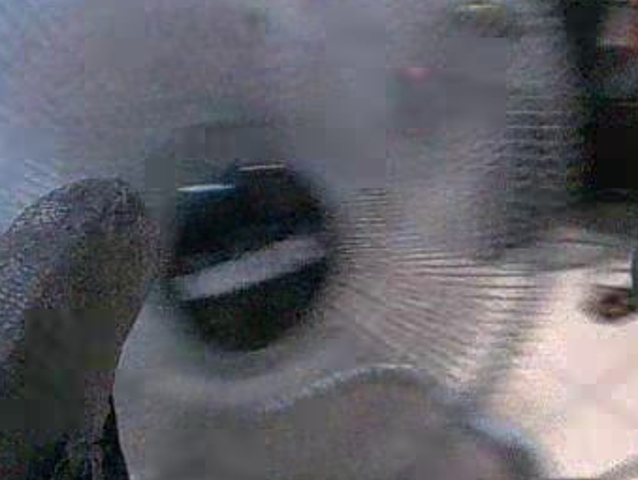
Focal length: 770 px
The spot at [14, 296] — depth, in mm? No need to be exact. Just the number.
70
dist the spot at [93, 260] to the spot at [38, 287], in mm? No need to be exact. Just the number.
11
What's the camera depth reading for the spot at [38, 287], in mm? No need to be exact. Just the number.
71
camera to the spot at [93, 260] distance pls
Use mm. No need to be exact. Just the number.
82
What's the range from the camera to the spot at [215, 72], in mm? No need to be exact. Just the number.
334
